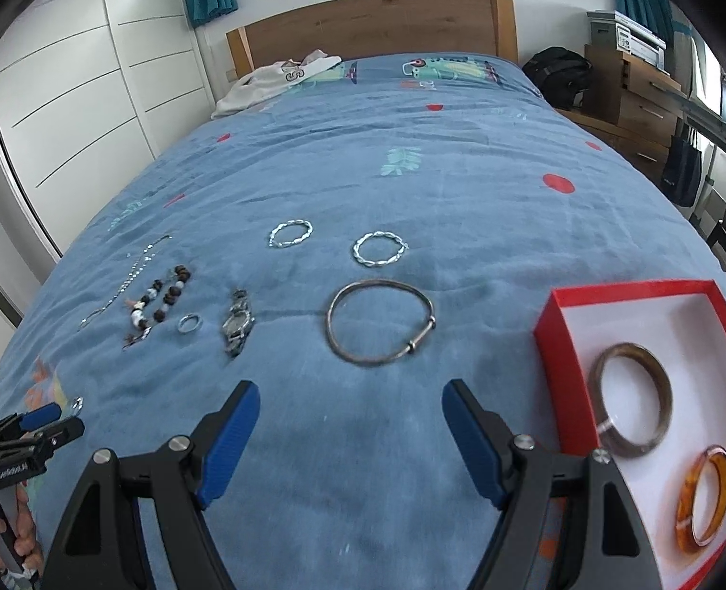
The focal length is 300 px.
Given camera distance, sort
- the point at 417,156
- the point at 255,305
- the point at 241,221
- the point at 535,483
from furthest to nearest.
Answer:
the point at 417,156 > the point at 241,221 > the point at 255,305 > the point at 535,483

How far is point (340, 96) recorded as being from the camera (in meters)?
0.74

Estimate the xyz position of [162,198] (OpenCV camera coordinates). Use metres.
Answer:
(-0.358, -0.179, 0.419)

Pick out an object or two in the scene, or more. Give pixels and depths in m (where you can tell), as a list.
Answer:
- chain (130, 274)
- amber bangle (705, 499)
- red box (554, 327): 0.133 m

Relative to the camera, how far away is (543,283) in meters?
0.18

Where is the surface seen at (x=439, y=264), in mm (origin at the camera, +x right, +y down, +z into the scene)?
(56, -23, 210)

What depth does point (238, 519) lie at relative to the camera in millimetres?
106

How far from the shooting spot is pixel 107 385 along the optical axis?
17.2cm

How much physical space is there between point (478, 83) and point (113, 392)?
1235 mm

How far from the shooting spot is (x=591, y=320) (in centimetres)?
15.0

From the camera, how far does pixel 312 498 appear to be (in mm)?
113

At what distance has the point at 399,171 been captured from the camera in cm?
32.3

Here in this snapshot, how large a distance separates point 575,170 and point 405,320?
1.193ft

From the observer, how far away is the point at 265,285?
8.62 inches

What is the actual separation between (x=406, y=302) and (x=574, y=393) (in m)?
0.12

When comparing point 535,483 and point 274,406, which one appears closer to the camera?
point 535,483

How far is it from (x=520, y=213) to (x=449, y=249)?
0.323ft

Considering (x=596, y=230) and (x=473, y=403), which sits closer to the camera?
(x=473, y=403)
